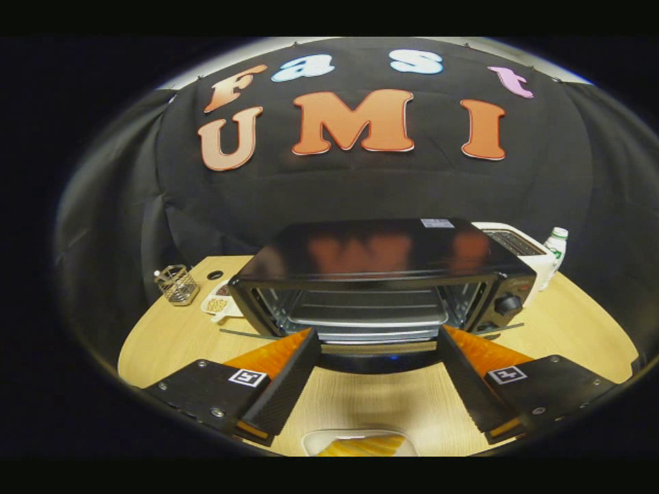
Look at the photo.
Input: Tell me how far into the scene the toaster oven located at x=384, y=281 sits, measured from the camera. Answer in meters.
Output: approximately 0.235 m
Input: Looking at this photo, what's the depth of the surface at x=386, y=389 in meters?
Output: approximately 0.255 m
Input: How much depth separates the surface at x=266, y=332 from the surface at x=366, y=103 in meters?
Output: approximately 0.254 m
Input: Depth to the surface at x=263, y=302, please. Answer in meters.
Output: approximately 0.296 m
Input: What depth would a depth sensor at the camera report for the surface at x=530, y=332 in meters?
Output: approximately 0.280 m
